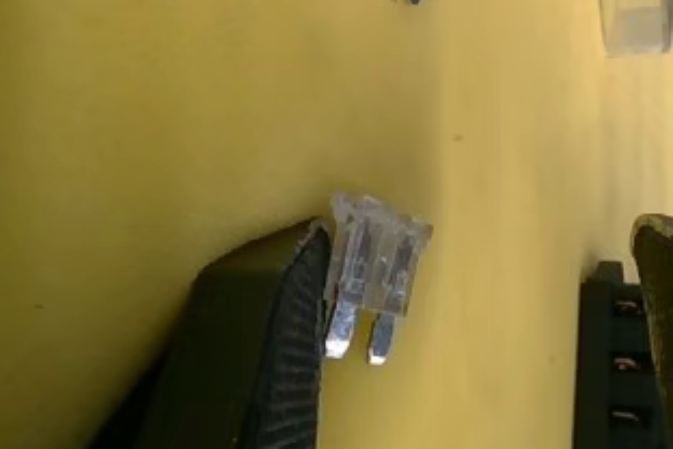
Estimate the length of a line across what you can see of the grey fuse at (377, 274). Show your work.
Actual size ≈ 2.0 cm
Edge pixels: (373, 363), (382, 202)
Size in pixels = √((382 − 373)² + (363 − 202)²) = 161 px
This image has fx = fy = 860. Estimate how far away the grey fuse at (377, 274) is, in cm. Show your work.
Distance = focal length × actual size ÷ size in pixels = 860 × 2.0 ÷ 161 = 10.7 cm
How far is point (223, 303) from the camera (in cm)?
7.2
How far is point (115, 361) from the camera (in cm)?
6.7
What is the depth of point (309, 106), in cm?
9.6
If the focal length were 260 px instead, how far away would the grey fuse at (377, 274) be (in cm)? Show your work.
Distance = focal length × actual size ÷ size in pixels = 260 × 2.0 ÷ 161 = 3.2 cm
